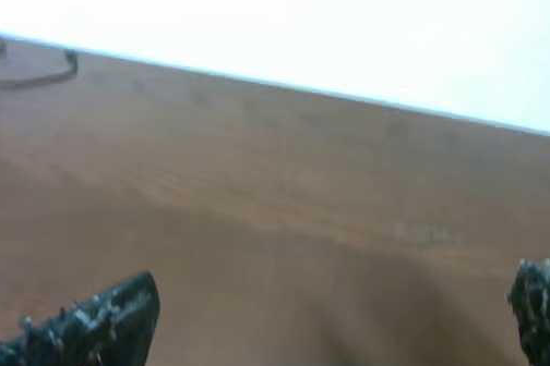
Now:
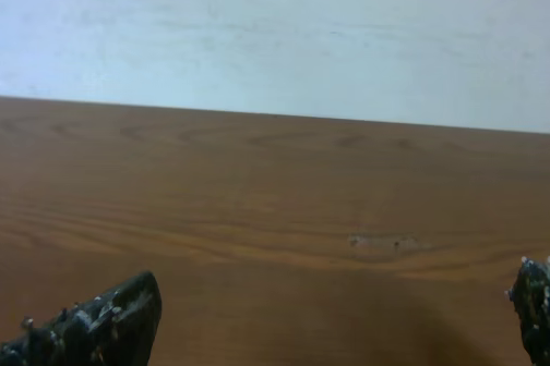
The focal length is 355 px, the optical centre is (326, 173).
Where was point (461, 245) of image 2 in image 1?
[489, 244]
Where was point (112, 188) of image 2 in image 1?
[186, 151]
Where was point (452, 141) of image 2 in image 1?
[497, 139]
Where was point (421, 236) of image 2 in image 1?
[454, 231]
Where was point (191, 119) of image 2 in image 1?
[252, 90]
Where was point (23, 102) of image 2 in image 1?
[107, 59]
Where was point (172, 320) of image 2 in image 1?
[237, 273]
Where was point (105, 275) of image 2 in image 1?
[183, 227]
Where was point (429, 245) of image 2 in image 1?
[459, 240]
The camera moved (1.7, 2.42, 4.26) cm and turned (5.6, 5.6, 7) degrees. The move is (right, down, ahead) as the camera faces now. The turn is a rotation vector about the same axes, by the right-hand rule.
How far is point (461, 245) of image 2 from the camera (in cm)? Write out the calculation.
In image 1: (489, 244)
Lens distortion: small
With the camera's turn undone = (489, 244) rotated by (-5.6, -5.6, -7) degrees = (461, 259)
Disparity in y = 259 - 245 = 14 px
Pixels from centre = 259 - 173 = 86 px
Depth = (focal length * move down - pixels from centre * move ahead) / disparity = (355 * 2.42 - 86 * 4.26) / 14 = (859.1 - 366.36) / 14 = 492.74 / 14 = 35.2 cm
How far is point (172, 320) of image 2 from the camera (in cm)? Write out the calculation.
In image 1: (237, 273)
Lens distortion: small
With the camera's turn undone = (237, 273) rotated by (-5.6, -5.6, -7) degrees = (211, 328)
Disparity in x = 211 - 172 = 39 px
Pixels from centre = 211 - 326 = -115 px
Depth = (focal length * move right - pixels from centre * move ahead) / disparity = (355 * 1.7 - (-115) * 4.26) / 39 = (603.5 - (-489.9)) / 39 = 1093.4 / 39 = 28.0 cm
